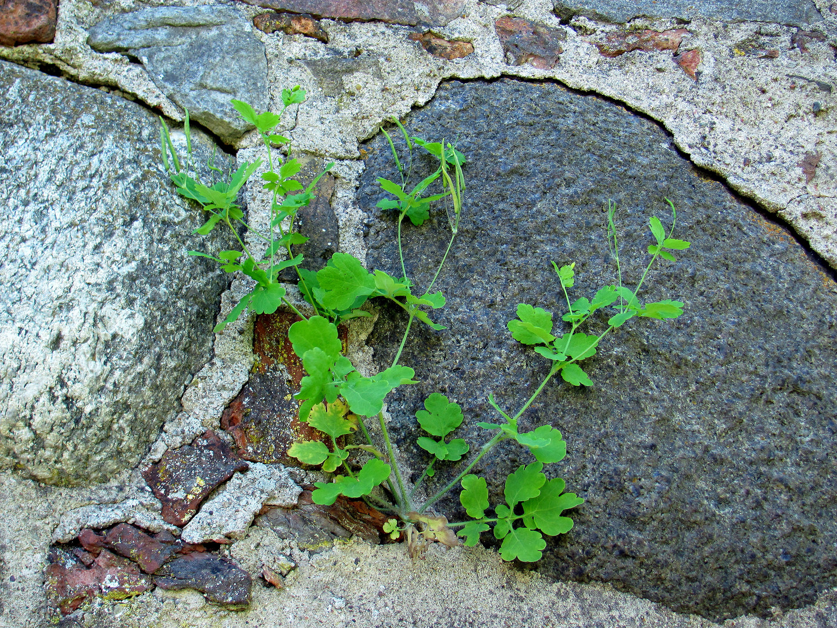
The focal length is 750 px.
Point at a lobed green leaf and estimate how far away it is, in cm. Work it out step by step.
Pixel: (551, 508)
Opposite edges: (543, 532), (562, 480)
Span in pixels = √((562 − 543)² + (532 − 480)²) = 55 px
Physical span ≈ 3.9 cm
Distance = focal length × physical span ÷ span in pixels = 750 × 3.9 ÷ 55 = 53.2 cm
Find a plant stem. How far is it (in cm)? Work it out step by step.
Pixel: (395, 466)
Opposite edges: (378, 412), (408, 509)
Span in pixels = √((408 − 378)² + (509 − 412)²) = 102 px
Physical span ≈ 7.4 cm
Distance = focal length × physical span ÷ span in pixels = 750 × 7.4 ÷ 102 = 54.4 cm
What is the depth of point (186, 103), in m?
0.635
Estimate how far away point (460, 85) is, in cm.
69.4
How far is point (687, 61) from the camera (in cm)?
70.2
